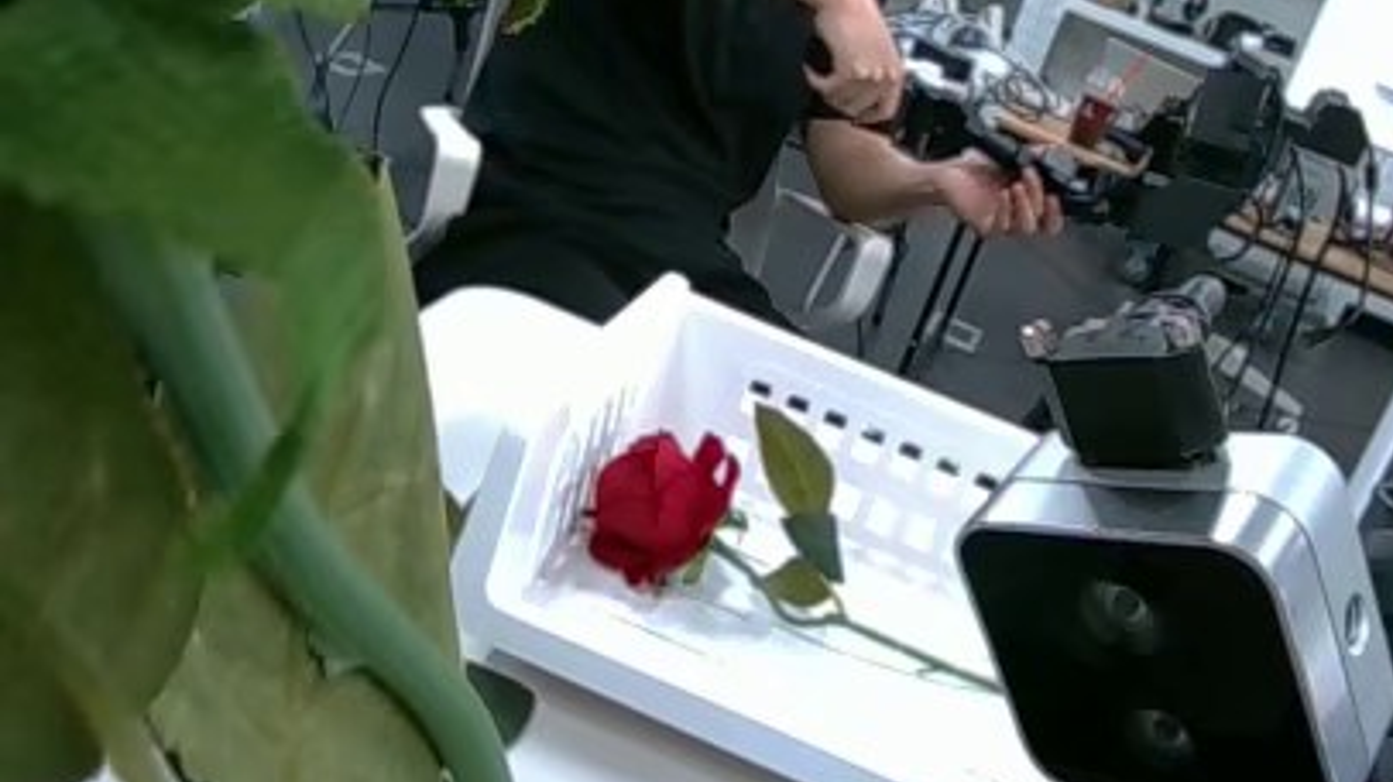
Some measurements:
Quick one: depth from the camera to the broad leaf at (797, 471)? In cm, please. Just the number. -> 71.0
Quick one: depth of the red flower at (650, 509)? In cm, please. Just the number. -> 70.1
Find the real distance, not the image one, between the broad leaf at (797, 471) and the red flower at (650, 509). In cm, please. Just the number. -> 7.9
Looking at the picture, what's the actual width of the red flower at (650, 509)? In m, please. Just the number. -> 0.089
